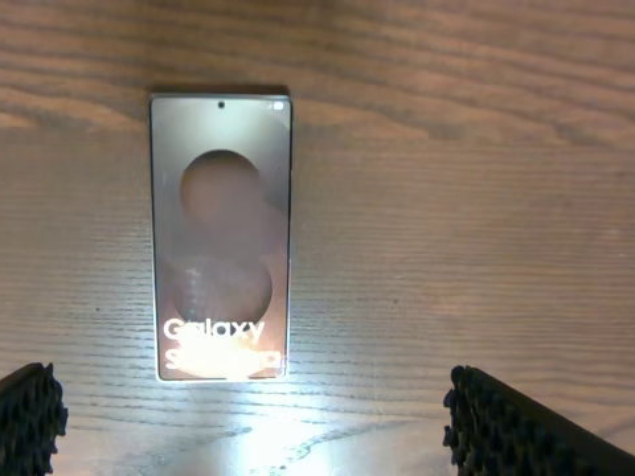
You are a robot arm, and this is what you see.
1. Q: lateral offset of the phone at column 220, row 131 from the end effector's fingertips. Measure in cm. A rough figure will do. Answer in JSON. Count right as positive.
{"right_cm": -2}
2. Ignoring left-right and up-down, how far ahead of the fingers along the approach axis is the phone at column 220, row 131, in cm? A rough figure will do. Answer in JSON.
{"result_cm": 16}
